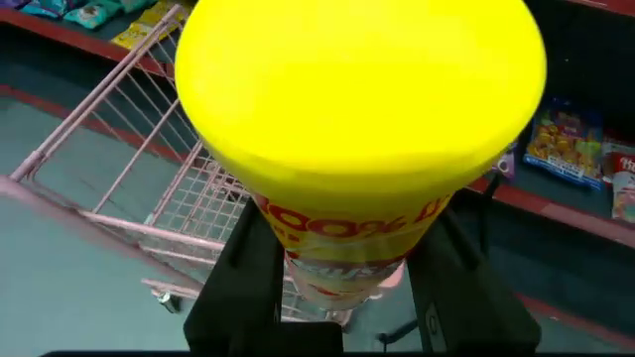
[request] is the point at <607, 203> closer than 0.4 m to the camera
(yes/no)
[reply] no
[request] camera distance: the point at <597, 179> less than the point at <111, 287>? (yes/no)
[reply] yes
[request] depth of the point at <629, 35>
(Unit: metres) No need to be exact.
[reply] around 0.66 m
